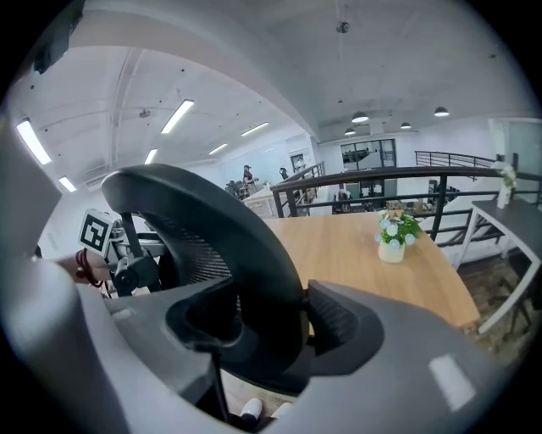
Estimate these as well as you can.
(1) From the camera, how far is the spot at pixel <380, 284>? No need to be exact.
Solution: 33 centimetres.
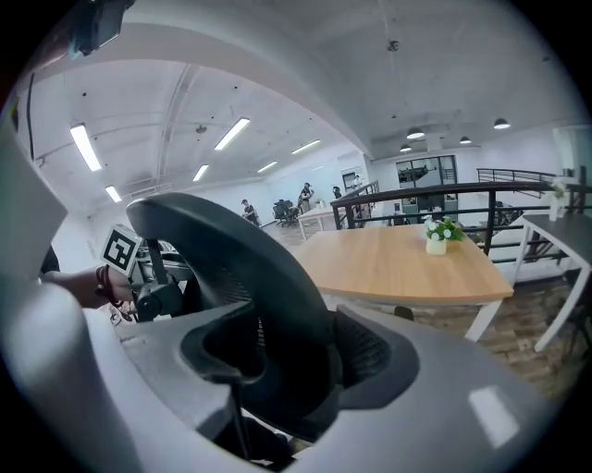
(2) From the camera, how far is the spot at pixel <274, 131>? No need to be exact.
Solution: 422 centimetres.
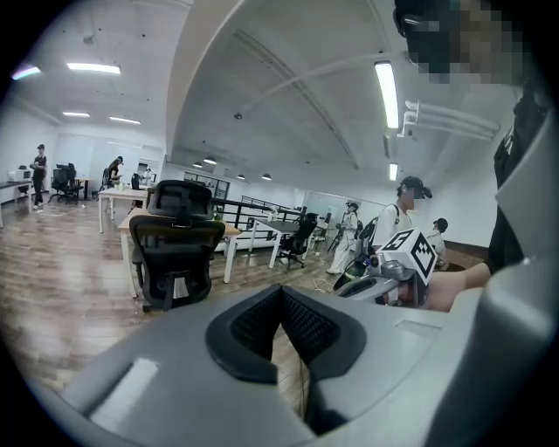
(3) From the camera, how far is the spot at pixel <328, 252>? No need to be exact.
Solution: 421 centimetres.
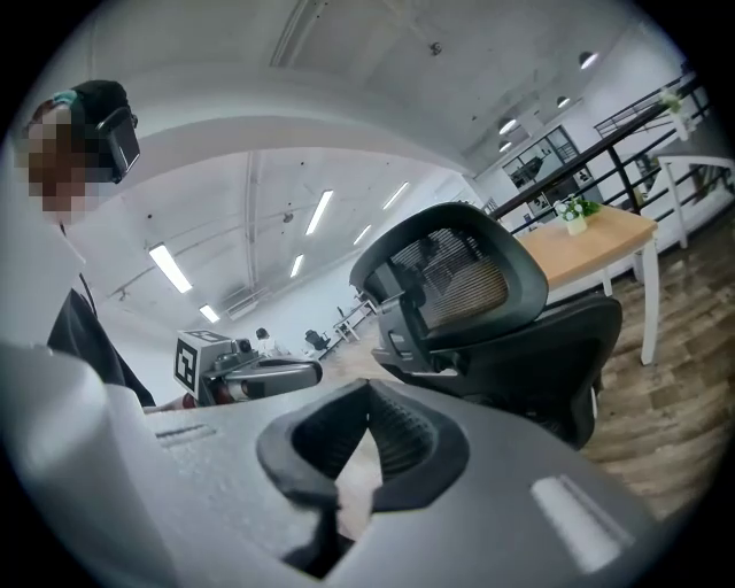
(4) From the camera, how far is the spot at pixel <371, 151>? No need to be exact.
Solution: 140 centimetres.
